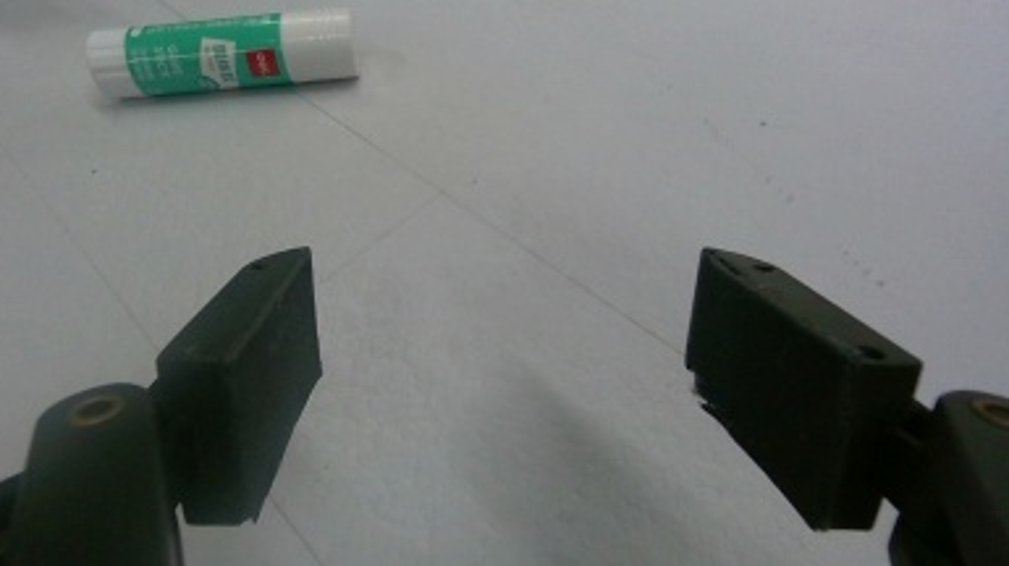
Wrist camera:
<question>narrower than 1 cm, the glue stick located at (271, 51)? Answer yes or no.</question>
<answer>no</answer>
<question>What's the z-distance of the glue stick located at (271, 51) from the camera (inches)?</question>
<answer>8.0</answer>
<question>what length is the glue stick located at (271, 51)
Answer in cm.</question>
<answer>9.6</answer>
